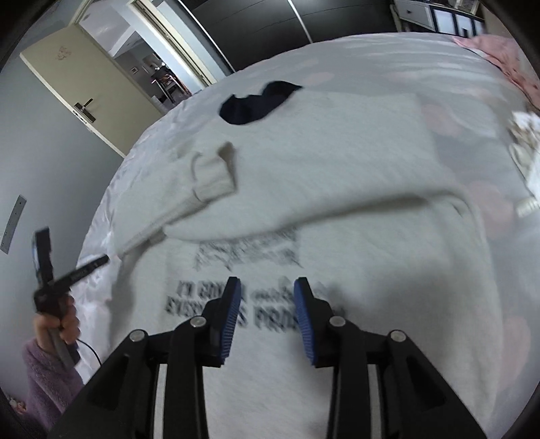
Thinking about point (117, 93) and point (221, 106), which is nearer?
point (221, 106)

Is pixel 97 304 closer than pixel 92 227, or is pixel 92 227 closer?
pixel 97 304

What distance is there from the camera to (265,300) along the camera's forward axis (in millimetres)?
183

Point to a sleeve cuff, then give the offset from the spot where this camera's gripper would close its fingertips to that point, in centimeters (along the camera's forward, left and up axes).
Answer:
(211,177), offset (14.3, 7.7, 10.5)

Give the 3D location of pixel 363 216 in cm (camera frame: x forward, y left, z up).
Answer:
(17.7, -8.9, 1.1)

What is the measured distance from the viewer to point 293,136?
245 mm

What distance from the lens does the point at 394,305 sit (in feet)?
0.430

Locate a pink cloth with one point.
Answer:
(506, 63)

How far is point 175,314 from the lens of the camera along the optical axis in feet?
0.728

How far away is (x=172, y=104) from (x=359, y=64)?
436.0cm

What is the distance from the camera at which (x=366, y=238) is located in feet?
0.546

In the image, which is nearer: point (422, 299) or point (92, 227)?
point (422, 299)

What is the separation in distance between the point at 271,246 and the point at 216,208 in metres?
0.098

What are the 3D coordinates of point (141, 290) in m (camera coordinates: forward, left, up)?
(0.270, 0.195, -0.099)

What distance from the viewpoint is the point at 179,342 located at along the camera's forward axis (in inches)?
2.50

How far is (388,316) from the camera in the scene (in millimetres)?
128

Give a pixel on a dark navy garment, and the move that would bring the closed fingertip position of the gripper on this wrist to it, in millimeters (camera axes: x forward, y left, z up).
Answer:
(256, 103), offset (182, 19, 251)

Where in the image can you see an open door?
[84, 87]

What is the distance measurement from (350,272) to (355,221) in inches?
1.90

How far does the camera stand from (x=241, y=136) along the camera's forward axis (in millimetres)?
309

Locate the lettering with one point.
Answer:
[243,304]

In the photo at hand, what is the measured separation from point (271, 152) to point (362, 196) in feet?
0.455
